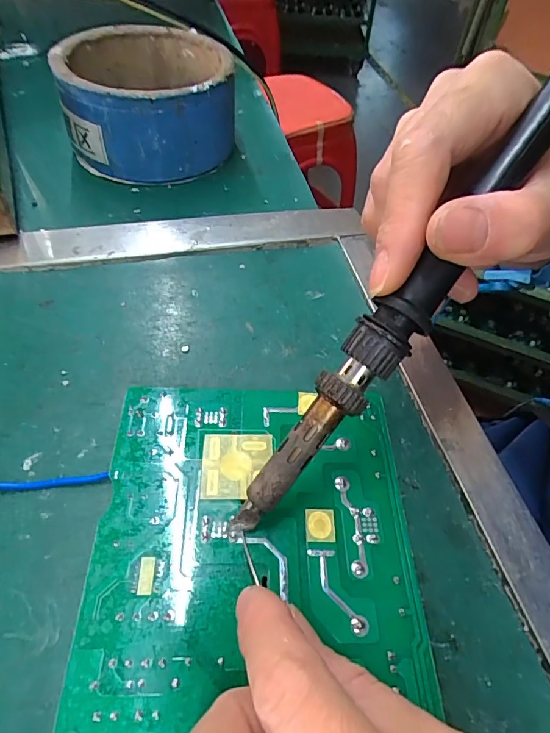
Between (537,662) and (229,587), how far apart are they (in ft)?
0.376

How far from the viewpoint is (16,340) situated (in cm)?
24.3

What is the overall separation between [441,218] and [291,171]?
252mm

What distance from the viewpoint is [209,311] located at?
26.2cm

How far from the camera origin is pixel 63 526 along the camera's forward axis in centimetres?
18.6

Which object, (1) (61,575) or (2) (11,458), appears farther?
(2) (11,458)

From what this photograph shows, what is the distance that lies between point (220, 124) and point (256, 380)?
0.203 meters

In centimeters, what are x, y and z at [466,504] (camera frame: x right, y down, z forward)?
(8.3, 6.0, 19.9)

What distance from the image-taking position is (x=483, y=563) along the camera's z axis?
18.7 cm

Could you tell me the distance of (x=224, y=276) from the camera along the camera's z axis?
0.281 metres

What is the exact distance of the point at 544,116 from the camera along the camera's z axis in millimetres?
145

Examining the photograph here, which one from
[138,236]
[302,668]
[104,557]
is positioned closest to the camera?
[302,668]

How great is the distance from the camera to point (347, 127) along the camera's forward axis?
1142mm

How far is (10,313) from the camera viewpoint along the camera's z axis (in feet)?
0.829

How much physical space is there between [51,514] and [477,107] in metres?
0.214

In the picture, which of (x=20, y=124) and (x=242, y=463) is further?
(x=20, y=124)

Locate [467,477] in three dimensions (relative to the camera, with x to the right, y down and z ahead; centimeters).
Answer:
(8.6, 4.9, 20.4)

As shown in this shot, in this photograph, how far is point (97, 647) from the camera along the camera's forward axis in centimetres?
14.2

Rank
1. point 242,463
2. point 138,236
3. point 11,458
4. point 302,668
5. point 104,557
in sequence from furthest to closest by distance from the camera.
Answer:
point 138,236 → point 11,458 → point 242,463 → point 104,557 → point 302,668

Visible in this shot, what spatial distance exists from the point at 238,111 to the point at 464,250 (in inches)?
13.25

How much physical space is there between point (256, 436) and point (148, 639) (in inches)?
3.16

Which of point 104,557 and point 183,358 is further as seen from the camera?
point 183,358

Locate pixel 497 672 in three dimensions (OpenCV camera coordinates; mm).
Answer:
(79, 109, 164)
